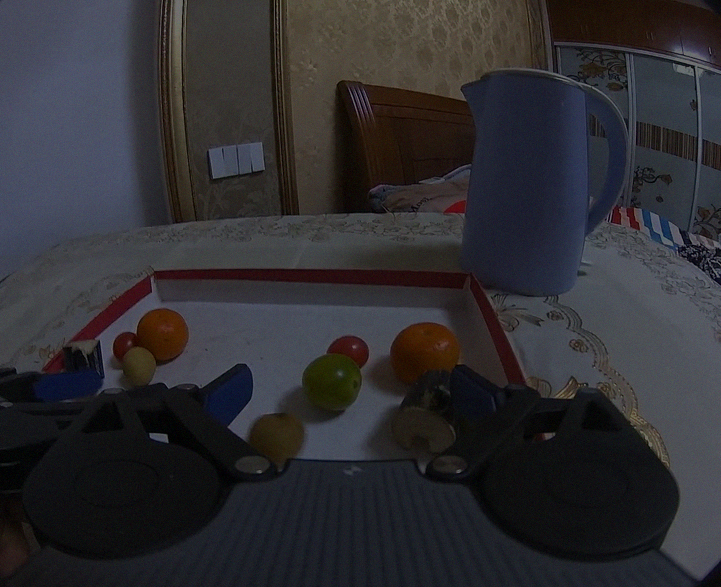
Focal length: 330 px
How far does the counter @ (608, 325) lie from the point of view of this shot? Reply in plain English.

That's 0.251 metres.

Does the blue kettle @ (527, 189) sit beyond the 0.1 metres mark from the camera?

Yes.

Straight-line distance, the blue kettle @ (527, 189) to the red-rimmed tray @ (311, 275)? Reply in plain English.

Best guess: 0.227 metres.

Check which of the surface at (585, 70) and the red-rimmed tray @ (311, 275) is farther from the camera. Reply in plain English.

The surface at (585, 70) is deeper.

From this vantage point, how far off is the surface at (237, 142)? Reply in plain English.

0.899 metres from the camera.

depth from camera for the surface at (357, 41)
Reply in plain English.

Close to 1.070 metres.

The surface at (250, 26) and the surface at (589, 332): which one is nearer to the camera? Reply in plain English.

The surface at (589, 332) is the nearer one.

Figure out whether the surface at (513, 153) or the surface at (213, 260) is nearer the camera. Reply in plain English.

The surface at (513, 153) is in front.

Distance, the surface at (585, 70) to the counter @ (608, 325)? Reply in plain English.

It's about 3.606 metres.

